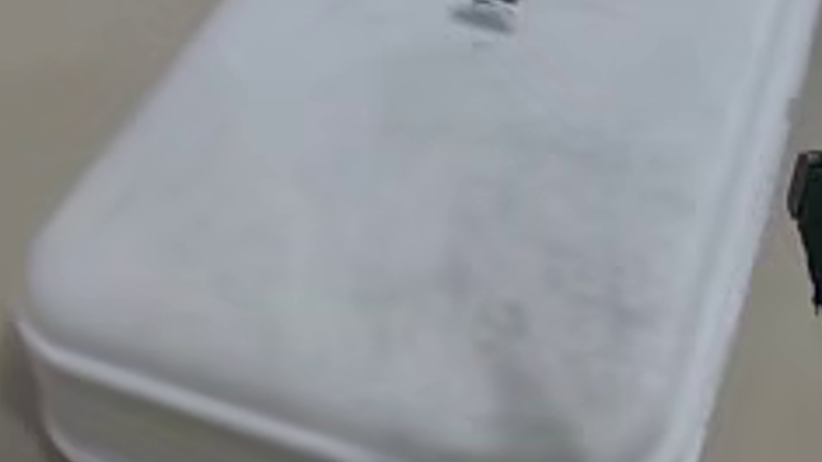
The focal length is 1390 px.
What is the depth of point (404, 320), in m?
0.159
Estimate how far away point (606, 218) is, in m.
0.170
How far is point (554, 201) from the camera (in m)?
0.172
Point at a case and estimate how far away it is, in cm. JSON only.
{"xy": [393, 288], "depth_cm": 16.3}
